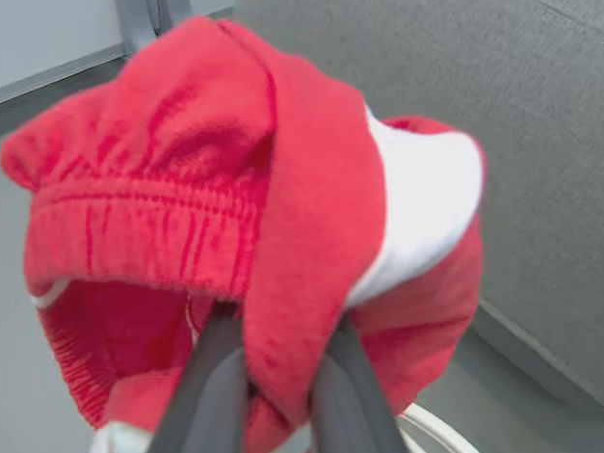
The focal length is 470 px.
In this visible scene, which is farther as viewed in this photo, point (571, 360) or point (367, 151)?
point (571, 360)

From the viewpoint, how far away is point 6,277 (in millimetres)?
495

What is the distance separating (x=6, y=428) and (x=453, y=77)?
0.478 m

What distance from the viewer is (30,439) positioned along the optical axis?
1.316ft

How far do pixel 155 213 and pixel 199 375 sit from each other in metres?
0.027

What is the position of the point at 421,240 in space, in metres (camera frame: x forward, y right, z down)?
(0.088, 0.022, 0.002)

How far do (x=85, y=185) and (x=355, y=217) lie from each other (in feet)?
0.155

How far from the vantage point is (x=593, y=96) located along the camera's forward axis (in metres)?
0.291

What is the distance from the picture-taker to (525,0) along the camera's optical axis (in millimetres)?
309

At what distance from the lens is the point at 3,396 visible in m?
0.420

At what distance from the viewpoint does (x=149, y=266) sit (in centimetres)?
7.7

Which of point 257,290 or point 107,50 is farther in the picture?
point 107,50

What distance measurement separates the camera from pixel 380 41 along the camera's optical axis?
1.197ft

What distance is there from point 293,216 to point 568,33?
0.976ft

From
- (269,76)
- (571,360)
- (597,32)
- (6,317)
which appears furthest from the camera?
(6,317)

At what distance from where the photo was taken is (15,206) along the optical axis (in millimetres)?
554

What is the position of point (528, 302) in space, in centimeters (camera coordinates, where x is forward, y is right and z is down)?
(37.8, 17.6, 5.9)
